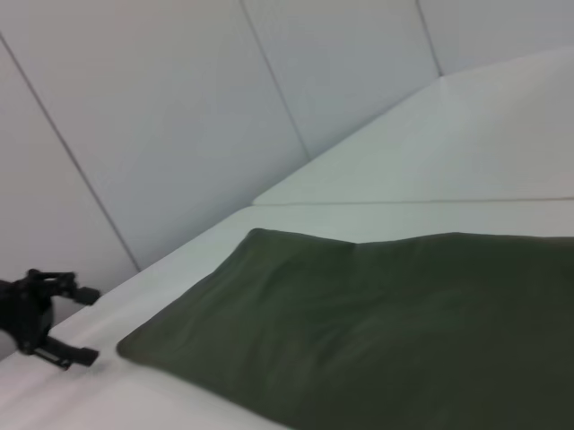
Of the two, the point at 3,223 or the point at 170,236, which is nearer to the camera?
the point at 3,223

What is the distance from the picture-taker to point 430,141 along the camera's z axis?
0.849 m

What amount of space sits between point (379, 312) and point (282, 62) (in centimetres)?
72.3

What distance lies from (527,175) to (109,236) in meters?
0.637

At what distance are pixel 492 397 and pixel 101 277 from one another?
71.6 cm

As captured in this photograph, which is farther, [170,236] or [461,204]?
[170,236]

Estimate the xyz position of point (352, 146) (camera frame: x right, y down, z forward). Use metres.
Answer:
(0.115, -0.135, 1.050)

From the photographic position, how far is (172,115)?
942mm

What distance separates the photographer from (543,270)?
40.6 cm

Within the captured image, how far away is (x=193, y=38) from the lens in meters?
0.954

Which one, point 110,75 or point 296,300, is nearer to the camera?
point 296,300

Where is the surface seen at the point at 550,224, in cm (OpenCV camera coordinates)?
(21.9, 0.7, 46.7)

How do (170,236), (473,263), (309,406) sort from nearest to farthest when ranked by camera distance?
(309,406), (473,263), (170,236)

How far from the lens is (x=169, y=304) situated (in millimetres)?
668

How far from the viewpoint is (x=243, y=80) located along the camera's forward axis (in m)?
1.013

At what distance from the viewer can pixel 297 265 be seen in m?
0.607

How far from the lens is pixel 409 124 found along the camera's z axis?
101.6 cm

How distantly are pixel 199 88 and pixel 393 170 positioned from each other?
39.1 centimetres

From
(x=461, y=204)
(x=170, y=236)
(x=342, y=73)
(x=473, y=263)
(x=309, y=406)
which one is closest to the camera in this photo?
(x=309, y=406)

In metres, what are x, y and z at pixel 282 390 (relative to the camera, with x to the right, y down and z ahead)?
(-0.008, 0.128, 0.401)

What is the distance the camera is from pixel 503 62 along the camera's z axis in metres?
1.154

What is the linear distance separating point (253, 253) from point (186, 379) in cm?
23.4

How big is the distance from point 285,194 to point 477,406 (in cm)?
65.0
